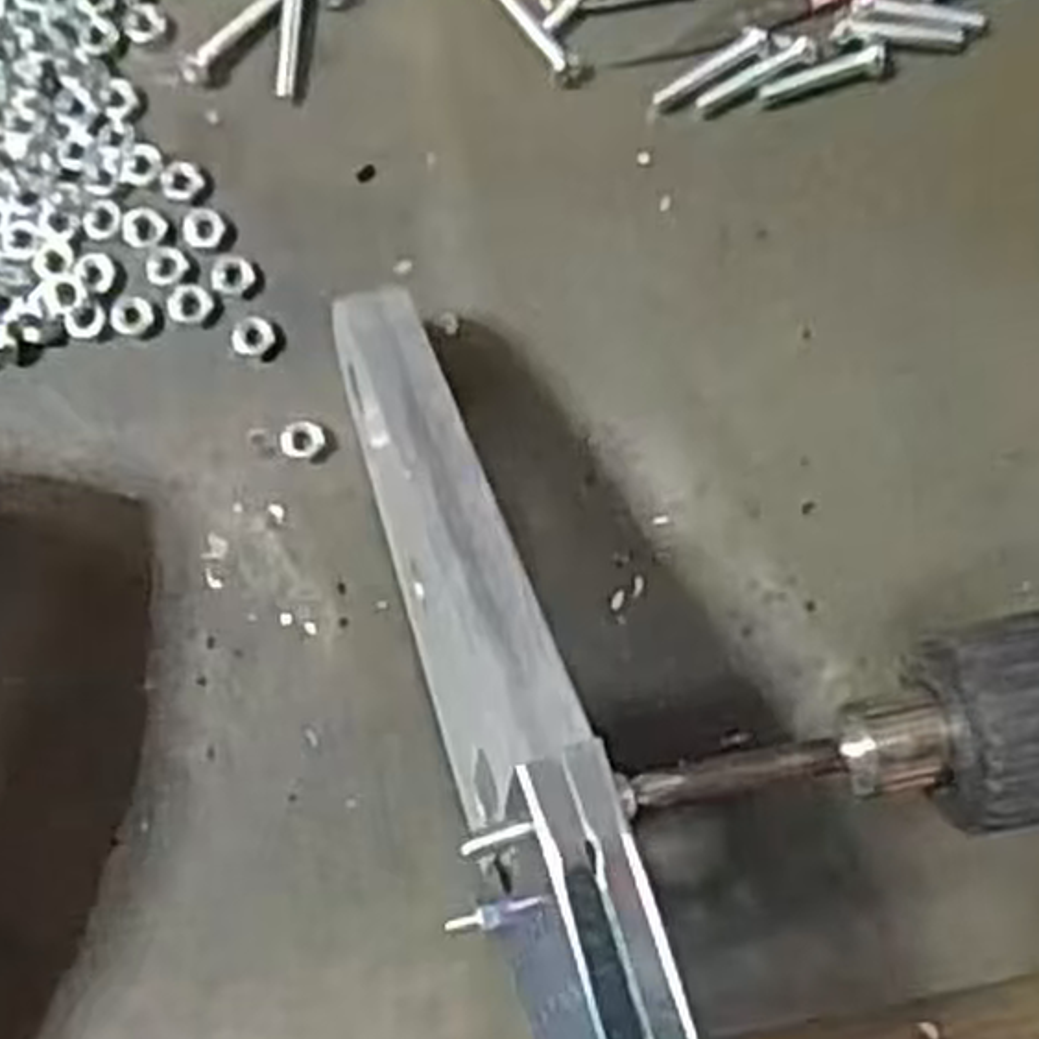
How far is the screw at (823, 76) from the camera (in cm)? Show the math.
Edges: (757, 93), (891, 56)
Real size ≈ 2.4 cm
Size in the image = sqrt((891 - 757)^2 + (93 - 56)^2) = 139 px
Focal length ≈ 1440 px
Distance = focal length * real size / size in the image = 1440 * 2.4 / 139 = 24.9 cm
